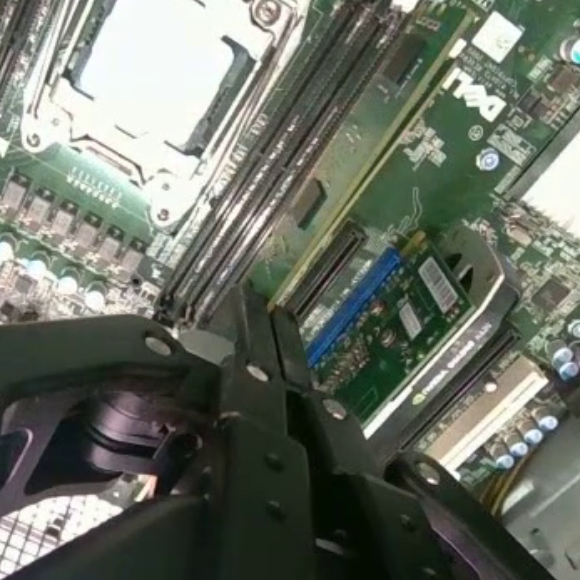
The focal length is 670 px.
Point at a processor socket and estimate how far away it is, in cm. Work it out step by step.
Location: (166, 67)
Edge pixels: (66, 2), (259, 112)
Size in pixels = sqrt((259 - 66)^2 + (112 - 2)^2) = 222 px
Physical size: about 7.5 cm
Depth = focal length * physical size / size in pixels = 670 * 7.5 / 222 = 22.6 cm
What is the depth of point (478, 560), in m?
0.107
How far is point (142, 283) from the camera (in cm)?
28.0
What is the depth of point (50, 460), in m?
0.105
